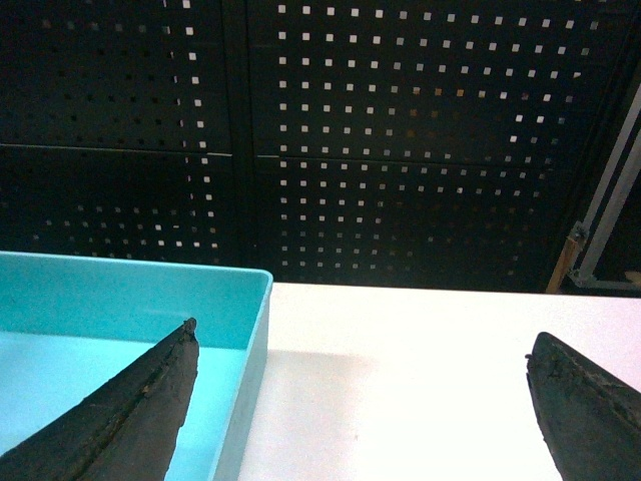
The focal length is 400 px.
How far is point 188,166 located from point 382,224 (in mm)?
388

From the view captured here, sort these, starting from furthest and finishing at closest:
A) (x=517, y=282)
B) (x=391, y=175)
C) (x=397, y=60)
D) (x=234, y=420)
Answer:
(x=517, y=282) > (x=391, y=175) > (x=397, y=60) > (x=234, y=420)

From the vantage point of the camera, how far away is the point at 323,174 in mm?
754

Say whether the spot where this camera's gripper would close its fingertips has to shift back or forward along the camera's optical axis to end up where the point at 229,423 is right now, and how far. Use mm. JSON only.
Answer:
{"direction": "forward", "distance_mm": 147}

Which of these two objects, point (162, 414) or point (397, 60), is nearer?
point (162, 414)

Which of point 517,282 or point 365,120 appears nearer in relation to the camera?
point 365,120

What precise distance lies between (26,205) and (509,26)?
93.7cm

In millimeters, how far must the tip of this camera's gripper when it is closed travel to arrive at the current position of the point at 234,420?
200

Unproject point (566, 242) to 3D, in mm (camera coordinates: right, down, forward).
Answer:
(493, -14, 824)

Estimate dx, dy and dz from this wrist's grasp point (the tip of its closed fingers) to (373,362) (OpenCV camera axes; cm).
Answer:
(3.9, 9.8, 32.4)

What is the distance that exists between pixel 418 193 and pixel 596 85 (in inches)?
13.40

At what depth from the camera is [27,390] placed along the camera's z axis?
0.378 metres

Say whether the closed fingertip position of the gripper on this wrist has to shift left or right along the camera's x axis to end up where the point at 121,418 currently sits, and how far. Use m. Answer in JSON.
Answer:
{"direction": "left", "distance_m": 0.045}

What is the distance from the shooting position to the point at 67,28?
2.063 ft

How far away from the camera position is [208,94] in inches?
26.73

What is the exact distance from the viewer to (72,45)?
0.642 meters

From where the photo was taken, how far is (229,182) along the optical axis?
0.762 metres

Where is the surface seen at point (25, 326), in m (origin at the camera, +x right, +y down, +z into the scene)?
(-0.324, 0.083, 0.427)

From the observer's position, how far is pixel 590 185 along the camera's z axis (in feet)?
2.473

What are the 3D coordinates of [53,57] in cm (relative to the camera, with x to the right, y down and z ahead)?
(-44.9, -31.3, 65.2)

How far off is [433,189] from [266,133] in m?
0.328

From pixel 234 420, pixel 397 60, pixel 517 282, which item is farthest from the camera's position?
pixel 517 282

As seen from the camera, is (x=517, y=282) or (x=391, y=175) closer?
(x=391, y=175)

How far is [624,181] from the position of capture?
0.731m

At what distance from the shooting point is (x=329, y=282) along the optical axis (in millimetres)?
874

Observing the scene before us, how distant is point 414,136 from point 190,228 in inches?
18.57

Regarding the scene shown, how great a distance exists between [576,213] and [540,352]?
0.827 meters
